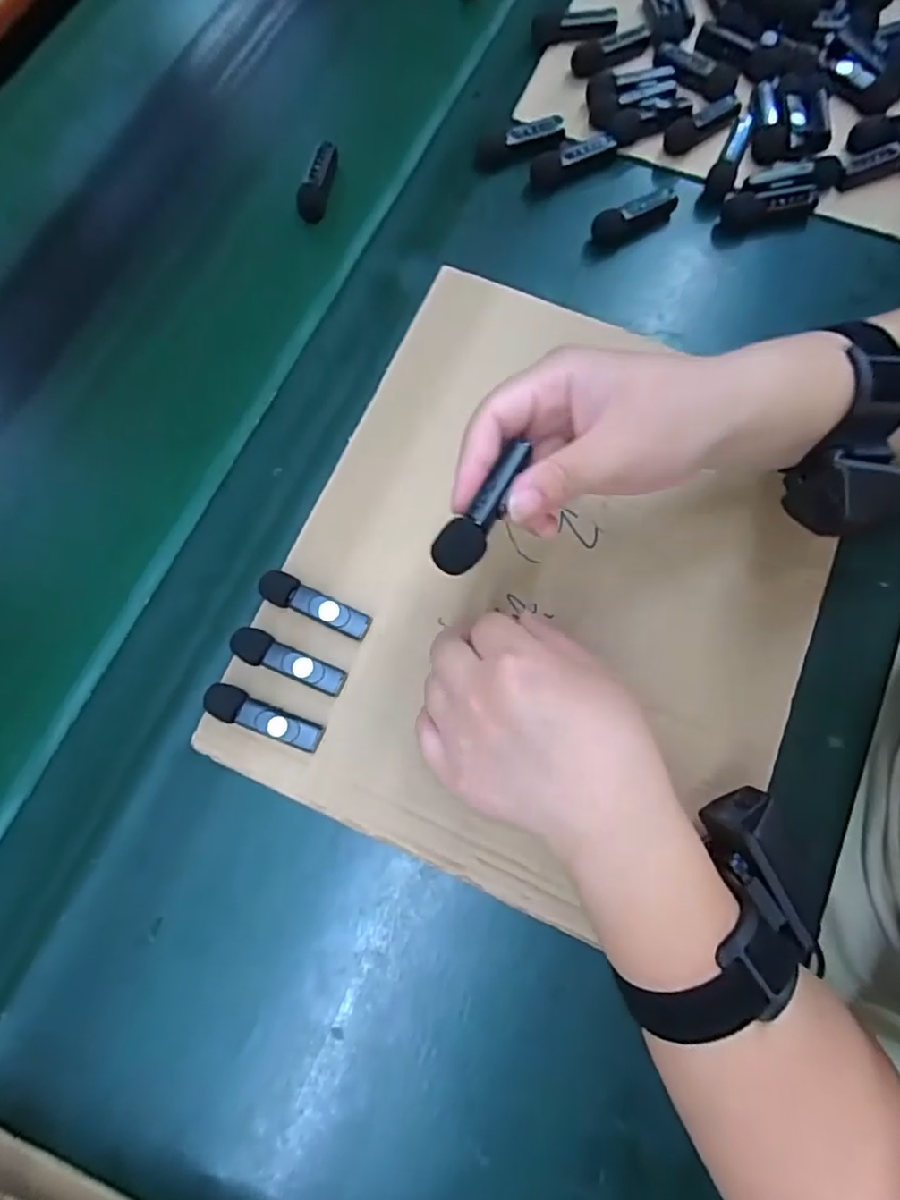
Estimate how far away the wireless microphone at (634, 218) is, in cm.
41.6
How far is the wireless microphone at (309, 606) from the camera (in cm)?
34.4
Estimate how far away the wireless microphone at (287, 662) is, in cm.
33.3
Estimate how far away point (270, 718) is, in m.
0.321
